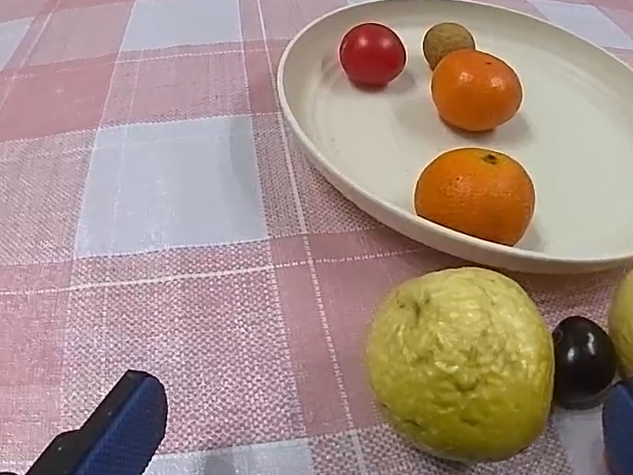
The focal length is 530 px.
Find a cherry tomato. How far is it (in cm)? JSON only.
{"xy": [370, 49], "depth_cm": 23.3}
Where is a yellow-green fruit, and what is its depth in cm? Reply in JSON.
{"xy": [460, 346], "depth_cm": 11.2}
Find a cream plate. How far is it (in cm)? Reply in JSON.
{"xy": [612, 165], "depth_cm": 23.8}
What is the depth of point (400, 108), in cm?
24.2
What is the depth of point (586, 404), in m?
0.148
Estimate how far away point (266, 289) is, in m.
0.169
